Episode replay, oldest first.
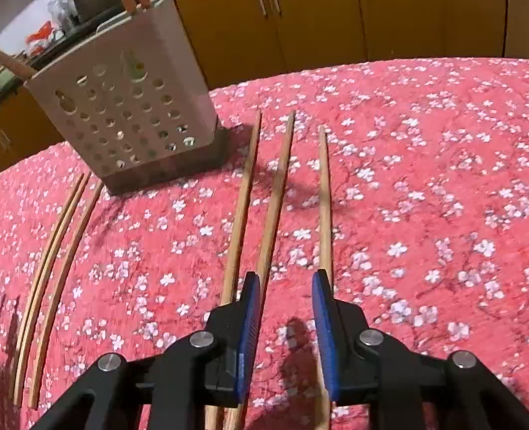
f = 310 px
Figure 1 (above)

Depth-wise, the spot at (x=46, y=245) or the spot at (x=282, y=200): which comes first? the spot at (x=282, y=200)
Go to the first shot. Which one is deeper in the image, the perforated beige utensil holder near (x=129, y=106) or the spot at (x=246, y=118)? the spot at (x=246, y=118)
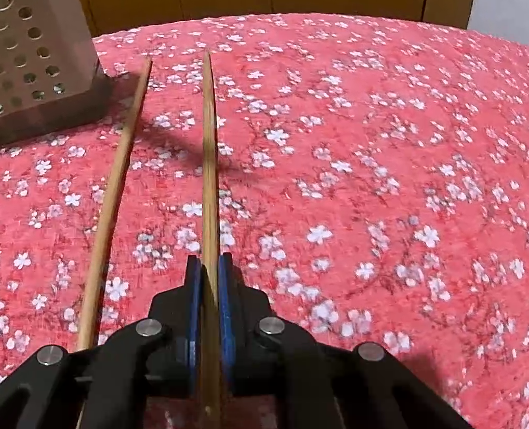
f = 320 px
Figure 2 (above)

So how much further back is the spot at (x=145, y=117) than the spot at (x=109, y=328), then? 72 millimeters
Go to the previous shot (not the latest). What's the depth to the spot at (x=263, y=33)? 1151 millimeters
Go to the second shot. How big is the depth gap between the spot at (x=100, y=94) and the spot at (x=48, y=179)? 30 millimeters
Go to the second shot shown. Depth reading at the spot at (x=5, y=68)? 131 millimeters
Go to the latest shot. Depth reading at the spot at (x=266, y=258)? 136 millimeters
